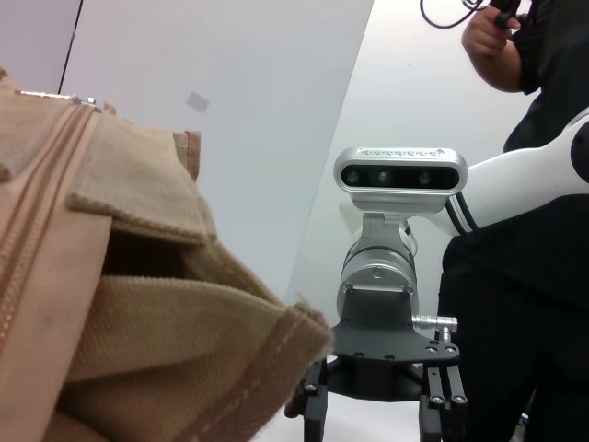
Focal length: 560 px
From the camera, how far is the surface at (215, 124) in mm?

822 millimeters

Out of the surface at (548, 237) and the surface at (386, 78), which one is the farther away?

the surface at (386, 78)

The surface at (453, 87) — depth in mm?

1833 millimeters

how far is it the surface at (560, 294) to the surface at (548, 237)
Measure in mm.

93 millimeters

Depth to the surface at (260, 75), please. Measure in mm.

814 millimeters

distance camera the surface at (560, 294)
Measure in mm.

909 millimeters

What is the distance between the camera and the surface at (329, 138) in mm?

848 millimeters

